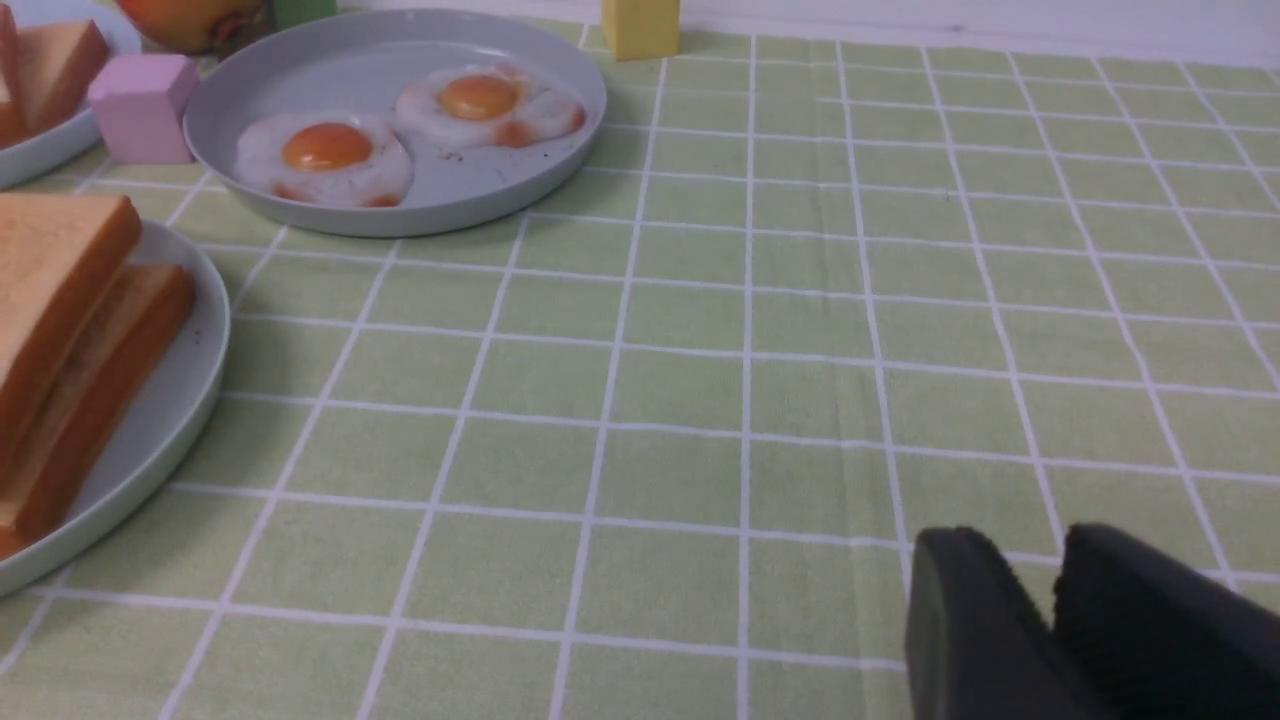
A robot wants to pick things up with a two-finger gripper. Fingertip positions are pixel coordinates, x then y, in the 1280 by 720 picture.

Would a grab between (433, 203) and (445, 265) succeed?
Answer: Yes

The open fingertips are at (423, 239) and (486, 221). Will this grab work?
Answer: No

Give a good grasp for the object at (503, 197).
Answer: [[412, 201], [450, 271]]

